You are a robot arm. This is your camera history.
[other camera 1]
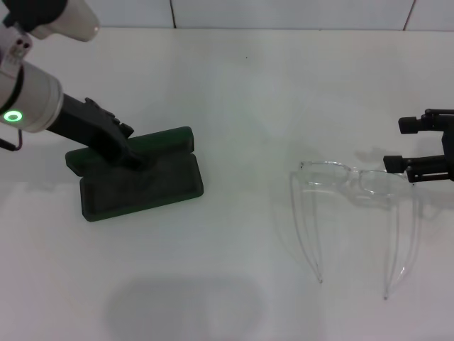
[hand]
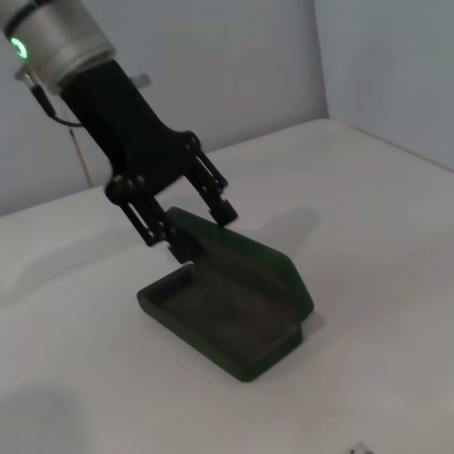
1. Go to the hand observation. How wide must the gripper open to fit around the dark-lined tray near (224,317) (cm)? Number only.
10.1
